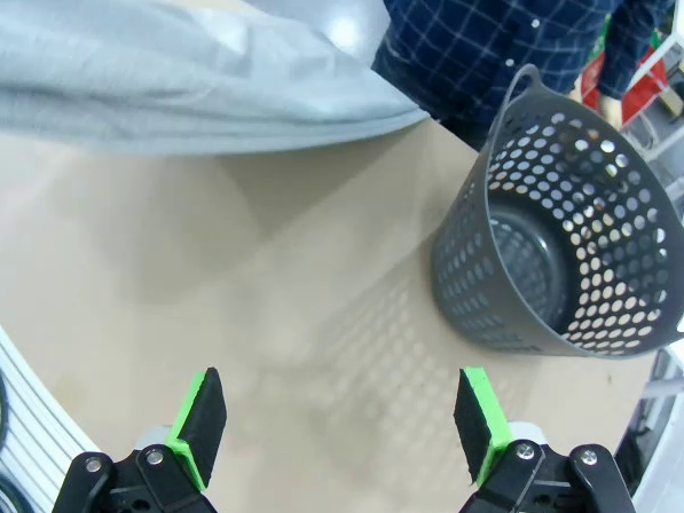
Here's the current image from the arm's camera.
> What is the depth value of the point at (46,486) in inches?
I'd estimate 17.5 inches.
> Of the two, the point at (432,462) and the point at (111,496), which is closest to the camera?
Should be the point at (111,496).
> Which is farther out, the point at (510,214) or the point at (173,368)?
It would be the point at (510,214).
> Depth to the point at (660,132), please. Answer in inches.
Roughly 75.2 inches.
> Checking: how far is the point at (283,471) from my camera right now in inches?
Its depth is about 15.4 inches.
